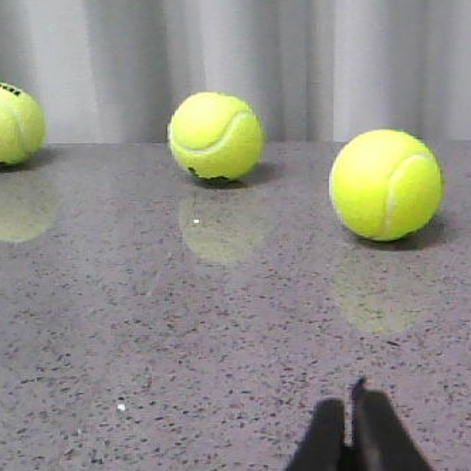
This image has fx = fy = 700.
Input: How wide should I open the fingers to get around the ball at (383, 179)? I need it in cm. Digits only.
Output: 6.6
